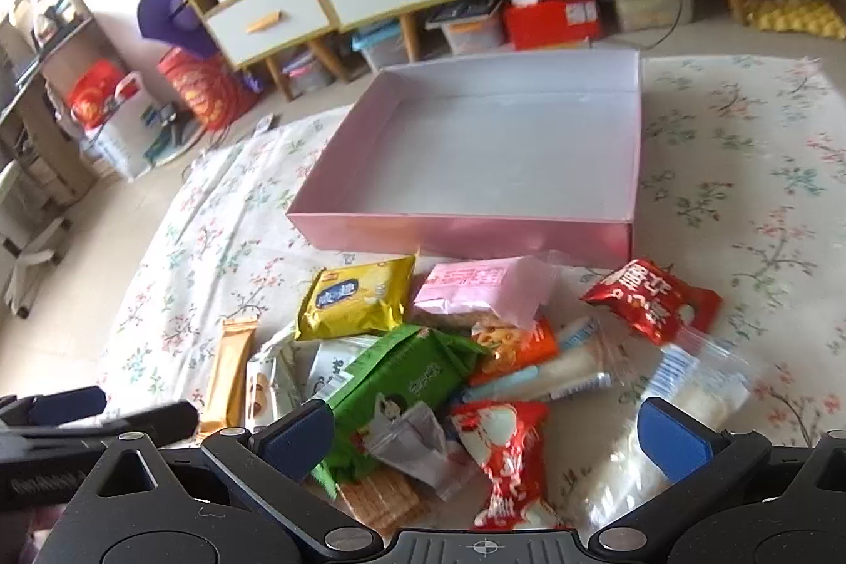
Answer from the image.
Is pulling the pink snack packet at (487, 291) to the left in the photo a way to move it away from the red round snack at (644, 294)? yes
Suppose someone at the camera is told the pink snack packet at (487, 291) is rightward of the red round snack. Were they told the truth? no
